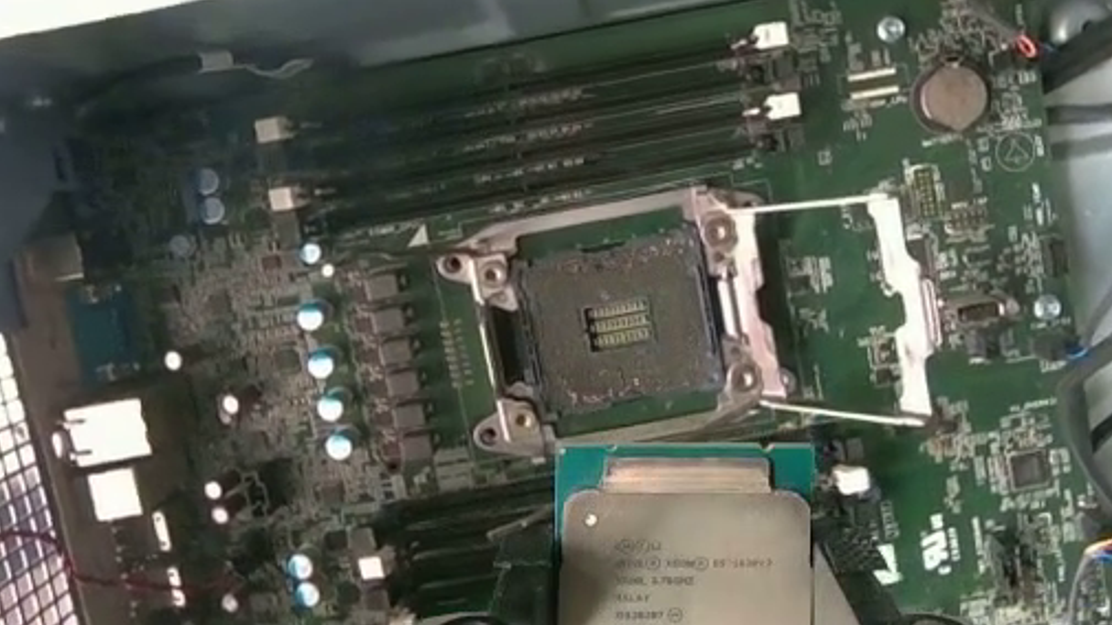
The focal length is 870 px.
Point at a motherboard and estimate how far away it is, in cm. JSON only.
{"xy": [714, 295], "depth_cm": 27.1}
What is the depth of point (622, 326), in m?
0.27
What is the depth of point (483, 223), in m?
0.27
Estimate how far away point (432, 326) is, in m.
0.28
